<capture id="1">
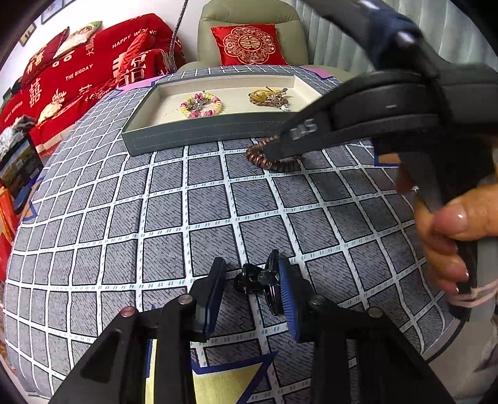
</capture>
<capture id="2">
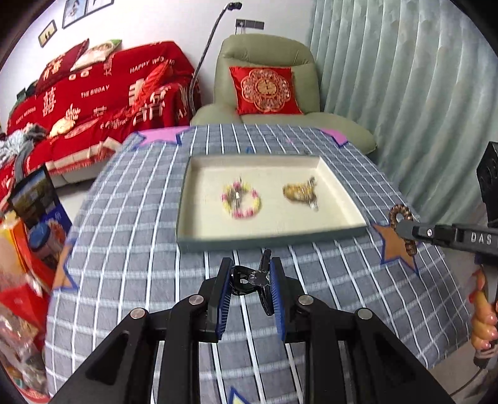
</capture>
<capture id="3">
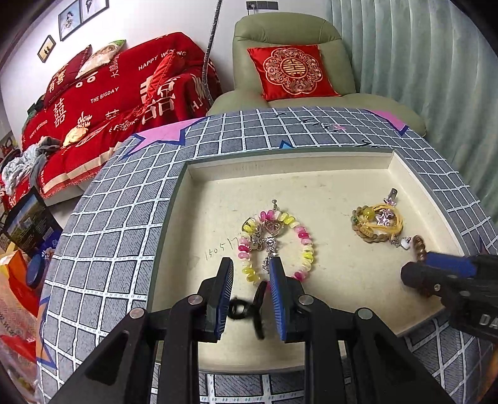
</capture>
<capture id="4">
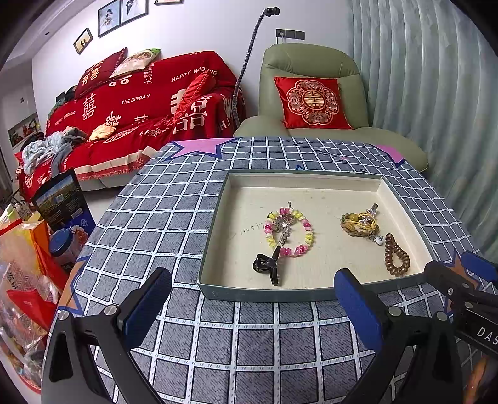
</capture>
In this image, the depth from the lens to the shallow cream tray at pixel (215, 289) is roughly 16 centimeters.
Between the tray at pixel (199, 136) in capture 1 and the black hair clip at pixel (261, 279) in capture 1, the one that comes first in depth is the black hair clip.
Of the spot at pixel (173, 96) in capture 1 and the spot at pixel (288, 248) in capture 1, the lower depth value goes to the spot at pixel (288, 248) in capture 1.
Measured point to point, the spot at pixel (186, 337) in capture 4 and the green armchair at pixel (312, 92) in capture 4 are 120 centimeters apart.
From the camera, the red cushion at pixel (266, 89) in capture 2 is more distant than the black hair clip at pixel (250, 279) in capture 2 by 92 centimeters.
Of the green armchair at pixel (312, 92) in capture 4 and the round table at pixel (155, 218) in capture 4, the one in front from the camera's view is the round table.
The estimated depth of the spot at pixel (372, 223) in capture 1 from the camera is 15 centimeters.
